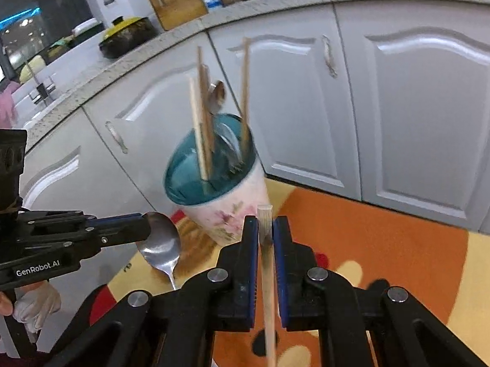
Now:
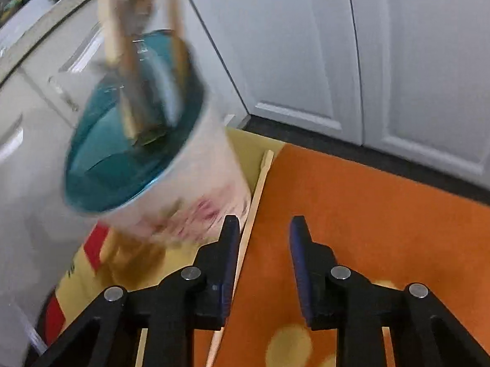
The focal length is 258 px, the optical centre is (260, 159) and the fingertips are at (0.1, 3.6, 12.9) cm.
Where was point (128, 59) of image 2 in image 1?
[206, 127]
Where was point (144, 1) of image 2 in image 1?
[222, 96]
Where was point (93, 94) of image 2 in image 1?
[182, 144]
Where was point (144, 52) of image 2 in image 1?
[219, 124]
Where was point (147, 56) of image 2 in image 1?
[220, 127]
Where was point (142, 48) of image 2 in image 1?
[217, 122]
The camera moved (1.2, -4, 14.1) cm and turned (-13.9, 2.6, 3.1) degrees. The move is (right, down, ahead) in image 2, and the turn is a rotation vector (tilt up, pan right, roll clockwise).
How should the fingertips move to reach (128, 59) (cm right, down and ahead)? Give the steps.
Same point in image 1: (206, 127)
Lens distortion: too large to triangulate
Depth ≈ 16.0 cm
Right of the camera ≈ -9.6 cm
Down from the camera ≈ -7.2 cm
From the fingertips = (right, down, depth) − fingertips = (-9.6, -7.2, 16.0) − (0.1, 3.6, 12.9) = (-9.7, -10.8, 3.1) cm
Between the fingers? no
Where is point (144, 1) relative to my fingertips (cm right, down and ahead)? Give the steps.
Same point in image 1: (222, 96)
Lens distortion: too large to triangulate
Depth ≈ 14.0 cm
Right of the camera ≈ -7.9 cm
Down from the camera ≈ -10.9 cm
From the fingertips = (right, down, depth) − fingertips = (-7.9, -10.9, 14.0) − (0.1, 3.6, 12.9) = (-8.0, -14.5, 1.1) cm
Between the fingers? no
